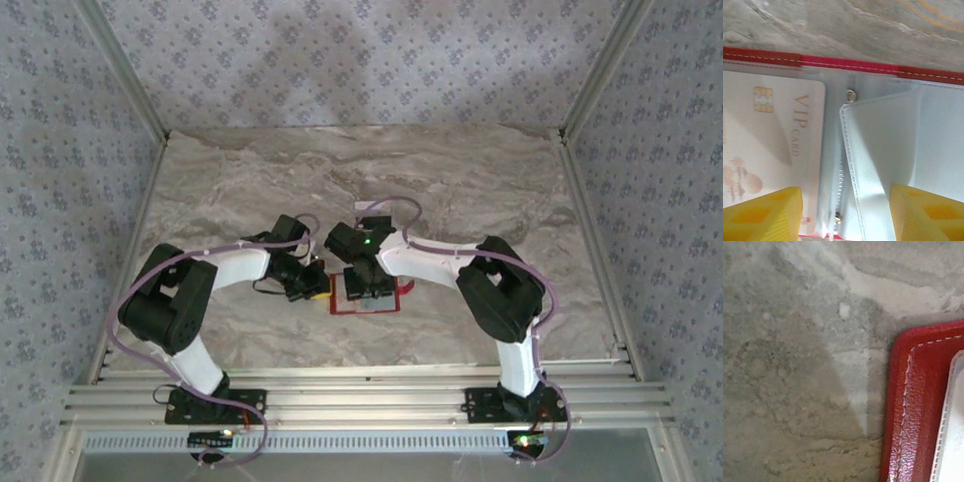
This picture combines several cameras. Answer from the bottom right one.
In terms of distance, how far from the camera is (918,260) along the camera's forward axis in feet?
0.23

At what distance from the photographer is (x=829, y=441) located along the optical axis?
0.07 m

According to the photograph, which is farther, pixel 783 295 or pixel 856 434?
pixel 856 434

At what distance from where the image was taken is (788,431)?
69 mm

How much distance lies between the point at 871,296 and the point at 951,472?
0.215 ft

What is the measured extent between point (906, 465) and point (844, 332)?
0.146ft

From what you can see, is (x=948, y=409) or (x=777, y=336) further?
(x=948, y=409)

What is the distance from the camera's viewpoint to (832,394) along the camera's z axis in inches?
2.77

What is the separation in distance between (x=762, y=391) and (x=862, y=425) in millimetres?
27

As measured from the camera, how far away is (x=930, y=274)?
0.07m

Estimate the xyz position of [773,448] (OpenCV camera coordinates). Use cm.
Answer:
(-1.4, 1.8, 6.8)

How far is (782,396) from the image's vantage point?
0.213ft

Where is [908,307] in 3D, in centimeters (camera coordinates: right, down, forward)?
(1.4, -1.2, 7.2)

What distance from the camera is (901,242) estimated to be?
0.213 ft

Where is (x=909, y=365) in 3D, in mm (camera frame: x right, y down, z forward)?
(15, 1, 75)

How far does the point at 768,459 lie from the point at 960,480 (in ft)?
0.23

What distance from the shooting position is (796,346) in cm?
6.2

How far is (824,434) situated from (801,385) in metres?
0.01

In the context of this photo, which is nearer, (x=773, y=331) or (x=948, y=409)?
(x=773, y=331)

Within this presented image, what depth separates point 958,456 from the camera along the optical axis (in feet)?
0.33

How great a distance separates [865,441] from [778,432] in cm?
2.4
